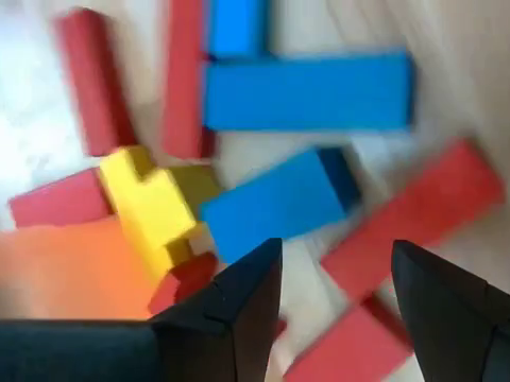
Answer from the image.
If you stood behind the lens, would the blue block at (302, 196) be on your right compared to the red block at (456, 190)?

no

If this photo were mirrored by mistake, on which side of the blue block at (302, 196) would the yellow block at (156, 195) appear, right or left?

right

